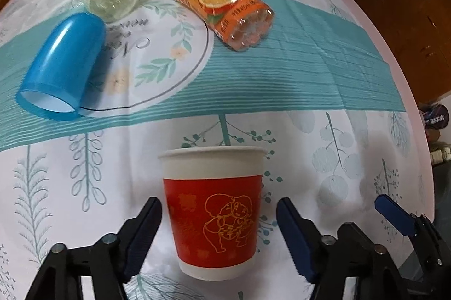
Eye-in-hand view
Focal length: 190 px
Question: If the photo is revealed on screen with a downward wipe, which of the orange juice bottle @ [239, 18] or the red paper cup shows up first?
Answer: the orange juice bottle

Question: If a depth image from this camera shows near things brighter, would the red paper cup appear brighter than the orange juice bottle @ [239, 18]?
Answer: yes

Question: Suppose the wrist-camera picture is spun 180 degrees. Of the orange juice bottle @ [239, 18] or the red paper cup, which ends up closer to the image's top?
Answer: the red paper cup

